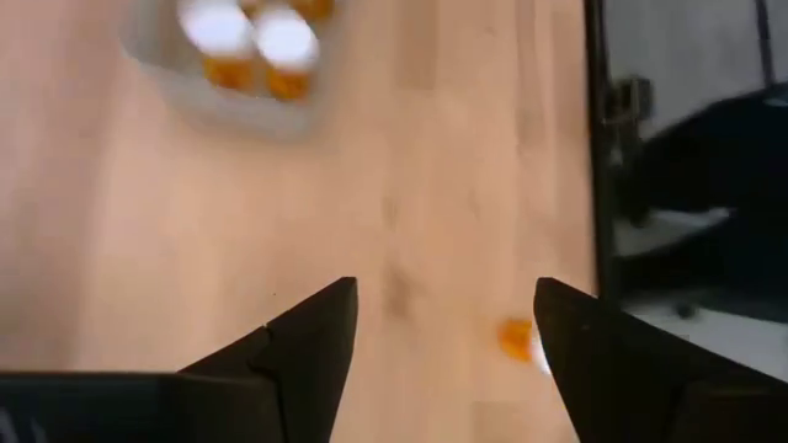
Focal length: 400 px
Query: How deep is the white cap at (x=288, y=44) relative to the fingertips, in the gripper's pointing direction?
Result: approximately 9.7 in
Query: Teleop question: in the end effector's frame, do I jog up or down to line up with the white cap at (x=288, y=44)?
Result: up
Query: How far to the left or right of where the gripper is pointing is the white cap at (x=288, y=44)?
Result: 3.8 in left
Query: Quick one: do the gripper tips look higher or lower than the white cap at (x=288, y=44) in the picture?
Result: lower
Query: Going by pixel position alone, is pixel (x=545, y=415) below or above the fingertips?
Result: below
